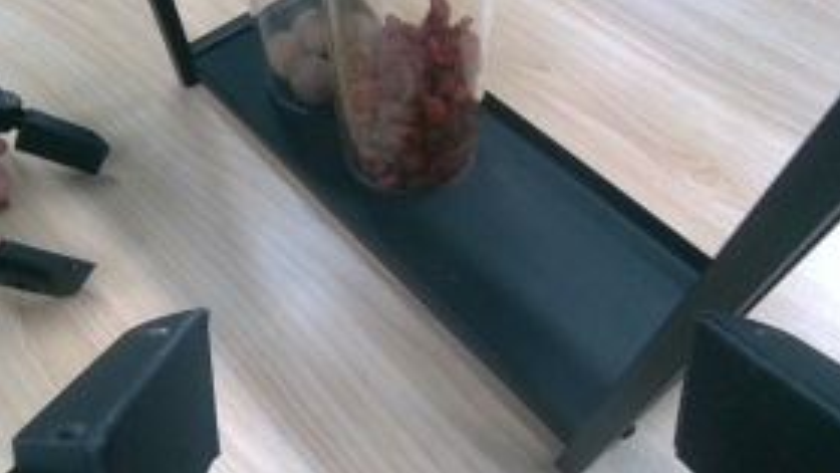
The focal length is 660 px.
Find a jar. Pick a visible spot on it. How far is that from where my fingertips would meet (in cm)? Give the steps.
Where the fingertips would meet: pixel (444, 345), depth: about 11.2 cm
Jar: pixel (404, 4), depth: about 21.9 cm
Forward = object depth - fingertip depth = 21.9 - 11.2 = 10.7 cm
Right of the fingertips: about -0.5 cm
Down from the fingertips: about -10.8 cm
Total distance = sqrt(forward^2 + right^2 + down^2) = sqrt(10.7^2 + (-0.5)^2 + (-10.8)^2) = 15.2 cm
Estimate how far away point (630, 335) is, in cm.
26.5
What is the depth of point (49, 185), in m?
0.339
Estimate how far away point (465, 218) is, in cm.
29.6
